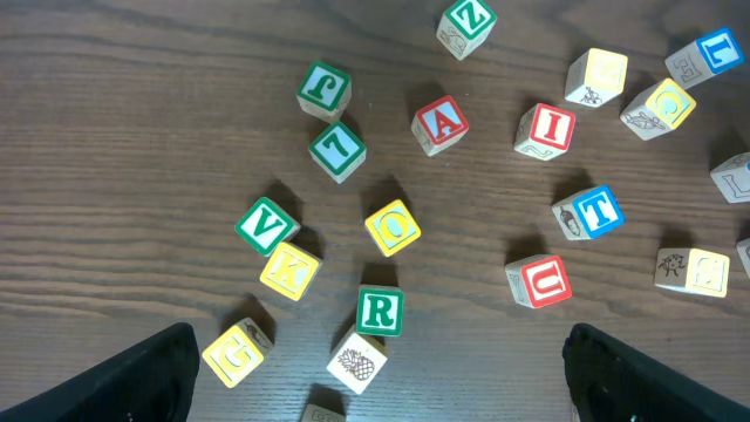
Query: Sideways bump of the red-framed cube located at (438, 124) with the gripper: leading edge is left or right, camera view?
Result: right
Query: In the camera view, which side of the red-framed cube located at (438, 124), left or right, faces away from the gripper?
Result: right
